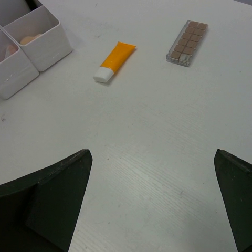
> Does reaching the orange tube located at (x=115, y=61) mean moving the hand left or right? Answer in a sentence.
The lateral correction needed for the orange tube located at (x=115, y=61) is to the left.
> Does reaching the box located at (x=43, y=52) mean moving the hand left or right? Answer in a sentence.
The lateral correction needed for the box located at (x=43, y=52) is to the left.
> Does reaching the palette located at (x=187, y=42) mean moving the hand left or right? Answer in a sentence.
The lateral correction needed for the palette located at (x=187, y=42) is to the right.
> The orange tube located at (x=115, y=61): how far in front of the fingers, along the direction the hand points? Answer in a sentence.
Moving straight along its axis, the tool tip reaches the level of the orange tube located at (x=115, y=61) after 29.1 cm.
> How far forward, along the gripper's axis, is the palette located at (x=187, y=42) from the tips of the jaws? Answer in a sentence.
Measured along the approach axis, the fingertips are short of the palette located at (x=187, y=42) by 34.3 cm.
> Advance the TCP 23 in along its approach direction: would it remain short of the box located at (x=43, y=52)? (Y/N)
N.
